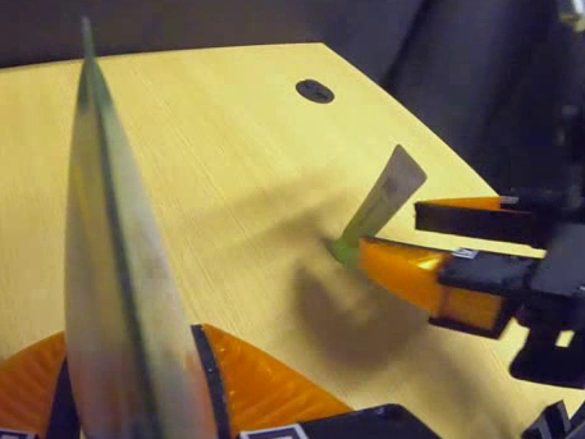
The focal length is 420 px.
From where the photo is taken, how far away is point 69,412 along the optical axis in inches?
3.48

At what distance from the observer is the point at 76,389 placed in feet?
0.334

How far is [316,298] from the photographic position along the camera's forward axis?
1.165 ft

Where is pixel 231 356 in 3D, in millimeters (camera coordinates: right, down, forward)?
(-16, 51, 128)

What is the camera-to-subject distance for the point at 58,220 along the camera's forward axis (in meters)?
0.287

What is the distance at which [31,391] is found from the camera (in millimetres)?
90

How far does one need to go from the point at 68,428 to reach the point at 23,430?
13 millimetres

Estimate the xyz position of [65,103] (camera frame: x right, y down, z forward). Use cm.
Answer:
(-23.3, -13.6, 36.1)

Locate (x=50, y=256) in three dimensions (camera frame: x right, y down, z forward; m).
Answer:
(-0.176, 0.038, 0.268)

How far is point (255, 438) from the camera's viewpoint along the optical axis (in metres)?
0.082

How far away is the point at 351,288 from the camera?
377mm

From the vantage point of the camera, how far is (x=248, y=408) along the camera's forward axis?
0.323ft

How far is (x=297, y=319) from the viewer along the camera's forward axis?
1.103 feet
